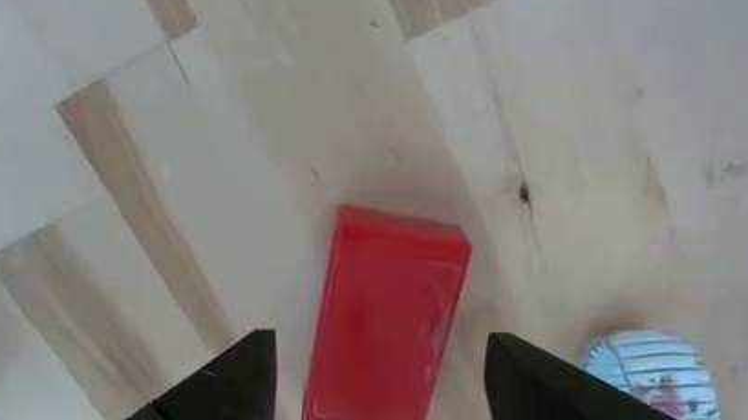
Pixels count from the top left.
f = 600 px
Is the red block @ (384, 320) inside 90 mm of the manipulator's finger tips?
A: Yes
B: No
A
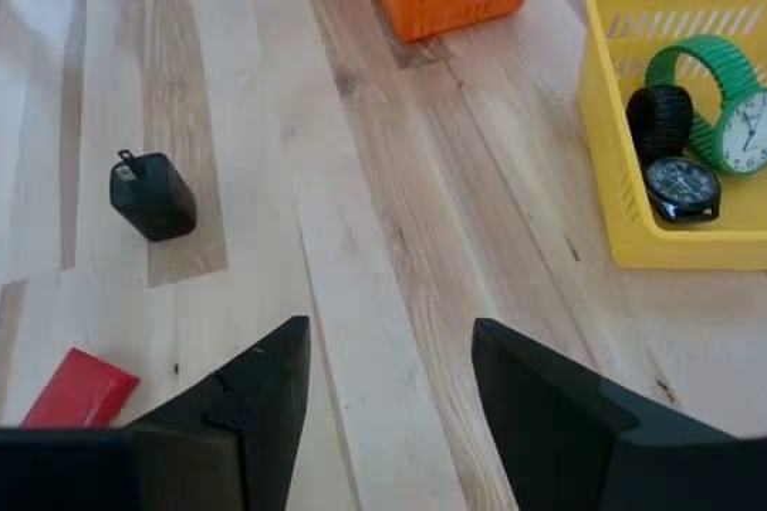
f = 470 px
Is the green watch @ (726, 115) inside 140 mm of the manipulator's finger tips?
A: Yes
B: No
B
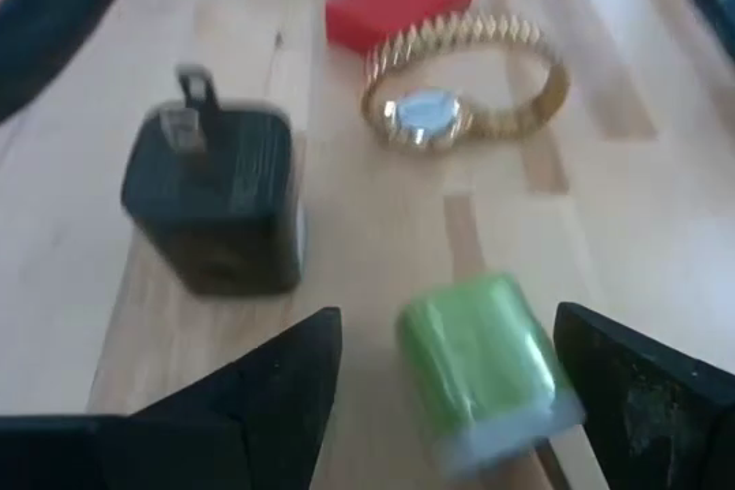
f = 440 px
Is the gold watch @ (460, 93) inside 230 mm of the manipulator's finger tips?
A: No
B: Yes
B
